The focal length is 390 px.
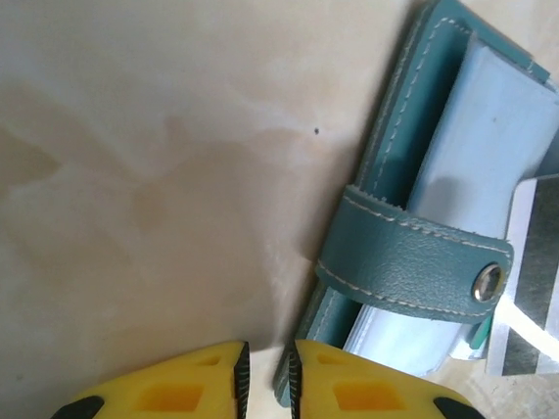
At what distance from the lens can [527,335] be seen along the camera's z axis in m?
0.137

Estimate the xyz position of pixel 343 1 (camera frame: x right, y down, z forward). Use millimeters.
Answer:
(11, -37, 69)

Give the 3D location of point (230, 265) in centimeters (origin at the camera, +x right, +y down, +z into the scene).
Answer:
(-1.0, 1.1, 7.8)

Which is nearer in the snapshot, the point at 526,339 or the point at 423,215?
the point at 423,215

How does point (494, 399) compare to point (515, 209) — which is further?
point (494, 399)

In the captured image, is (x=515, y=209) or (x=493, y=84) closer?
(x=493, y=84)

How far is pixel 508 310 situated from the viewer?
13.2cm

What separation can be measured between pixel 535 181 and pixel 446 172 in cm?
4.2

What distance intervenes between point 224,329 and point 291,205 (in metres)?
0.031

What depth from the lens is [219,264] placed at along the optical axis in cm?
7.6

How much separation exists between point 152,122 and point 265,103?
0.067ft

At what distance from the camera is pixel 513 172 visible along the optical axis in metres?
0.108

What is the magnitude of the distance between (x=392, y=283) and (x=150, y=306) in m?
0.048

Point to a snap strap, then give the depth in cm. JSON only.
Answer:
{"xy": [419, 262], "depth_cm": 8.0}

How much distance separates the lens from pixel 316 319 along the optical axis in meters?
0.094

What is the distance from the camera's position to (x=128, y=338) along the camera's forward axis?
7.1cm

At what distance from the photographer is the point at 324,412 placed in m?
0.060

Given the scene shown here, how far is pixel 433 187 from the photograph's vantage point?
0.090m
